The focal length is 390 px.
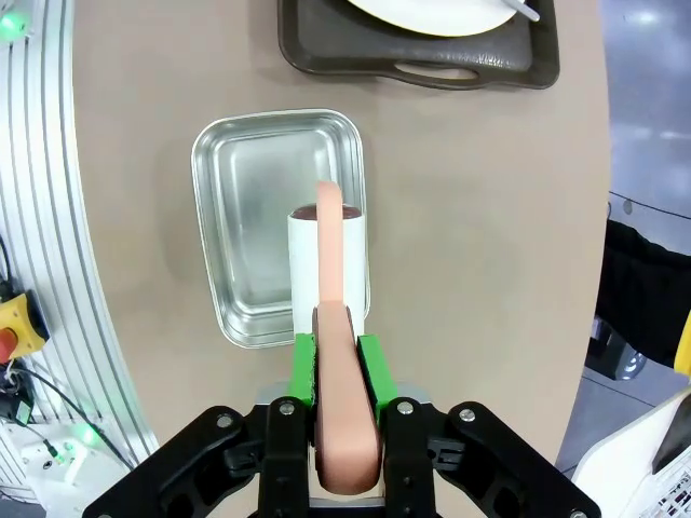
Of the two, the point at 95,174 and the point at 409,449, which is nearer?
the point at 409,449

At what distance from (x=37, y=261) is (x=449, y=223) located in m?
0.532

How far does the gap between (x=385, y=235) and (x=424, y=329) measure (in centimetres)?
11.5

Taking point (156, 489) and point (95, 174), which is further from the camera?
point (95, 174)

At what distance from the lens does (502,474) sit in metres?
0.081

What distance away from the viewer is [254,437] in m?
0.097

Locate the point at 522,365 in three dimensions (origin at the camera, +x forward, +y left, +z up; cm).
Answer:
(46.5, -22.9, -12.9)

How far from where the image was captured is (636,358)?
1.256 meters

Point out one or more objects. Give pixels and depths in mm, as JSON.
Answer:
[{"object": "small steel pan", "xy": [265, 206], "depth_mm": 336}, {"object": "lint roller", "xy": [329, 254], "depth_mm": 181}]

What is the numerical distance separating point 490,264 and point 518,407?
0.232m

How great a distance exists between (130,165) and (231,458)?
0.965 ft

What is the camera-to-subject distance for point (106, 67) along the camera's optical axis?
0.266 metres

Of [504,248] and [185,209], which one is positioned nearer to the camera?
[185,209]

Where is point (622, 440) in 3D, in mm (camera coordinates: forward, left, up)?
(655, -615, -390)

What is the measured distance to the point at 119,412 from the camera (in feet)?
1.665

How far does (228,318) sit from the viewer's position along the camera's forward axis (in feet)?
1.039

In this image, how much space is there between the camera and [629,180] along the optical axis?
145.6 centimetres

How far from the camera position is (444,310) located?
0.410 m
